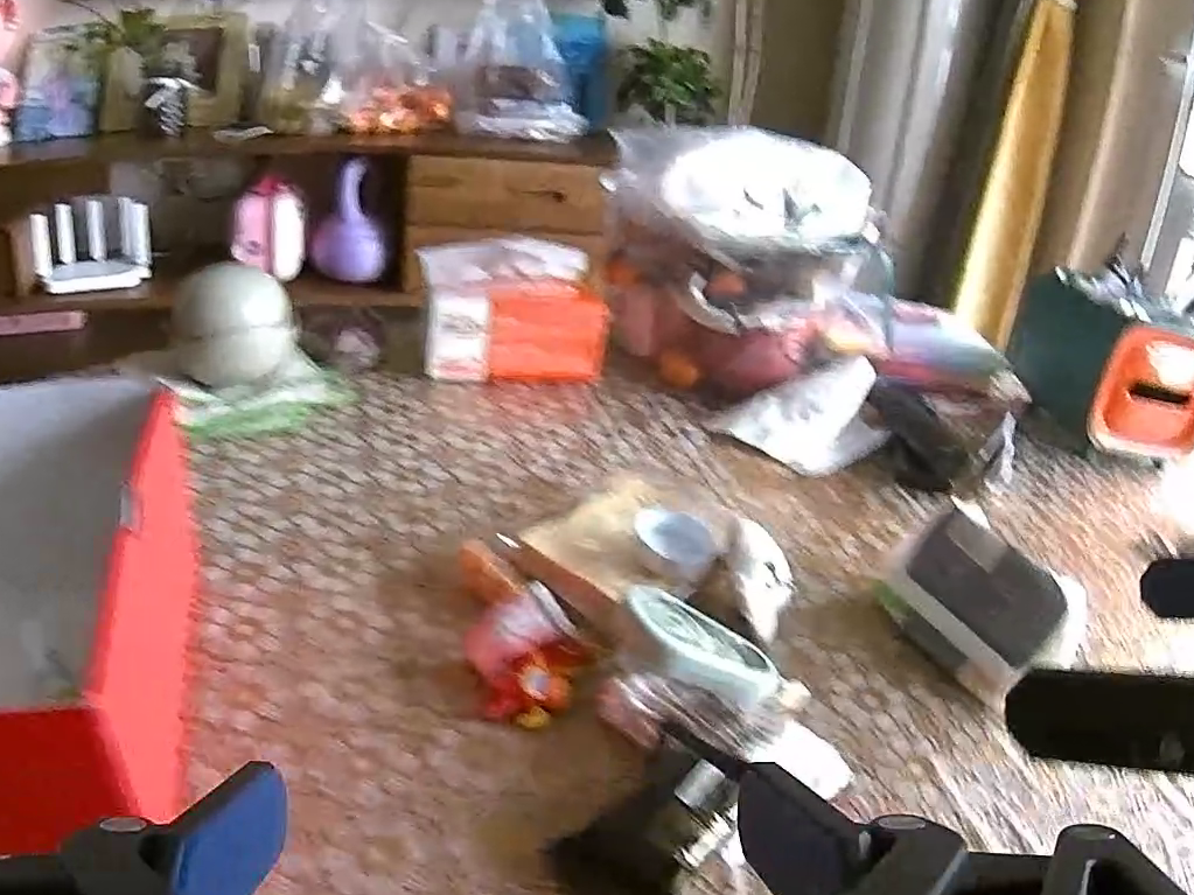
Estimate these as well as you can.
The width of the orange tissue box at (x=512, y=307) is 13.3 centimeters.
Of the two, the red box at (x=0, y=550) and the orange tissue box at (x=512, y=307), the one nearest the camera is the red box.
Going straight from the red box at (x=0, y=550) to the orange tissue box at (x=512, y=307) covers 38.6 centimeters.
